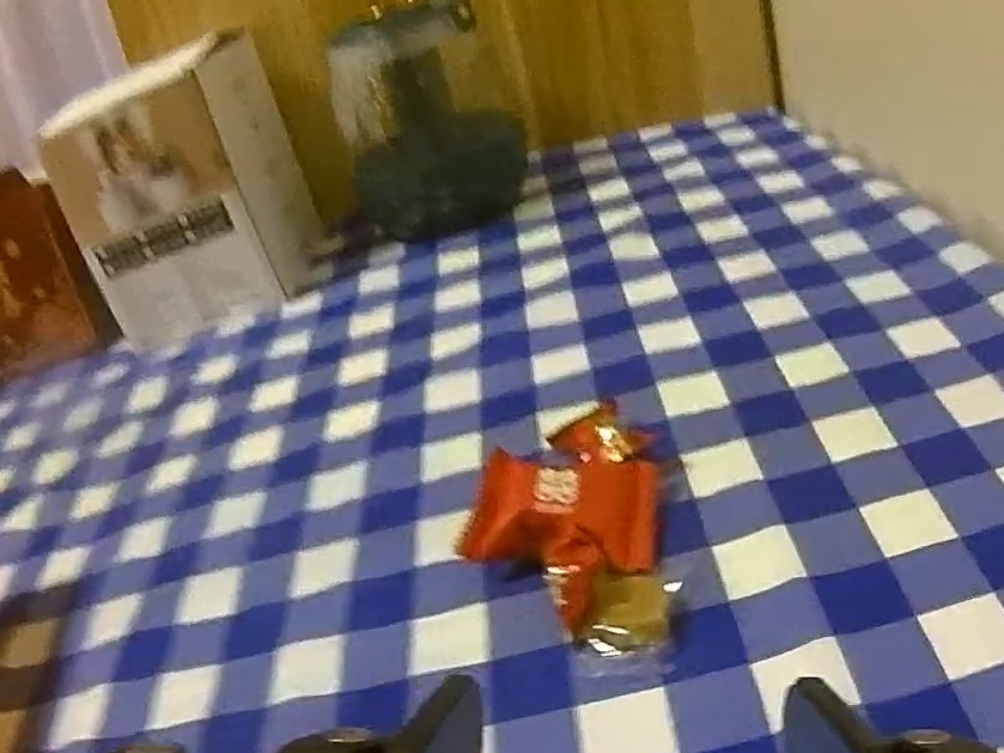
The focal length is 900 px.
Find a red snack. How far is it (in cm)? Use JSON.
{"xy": [523, 509], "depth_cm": 30.8}
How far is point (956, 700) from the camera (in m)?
0.241
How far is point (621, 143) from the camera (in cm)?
68.9
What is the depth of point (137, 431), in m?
0.483
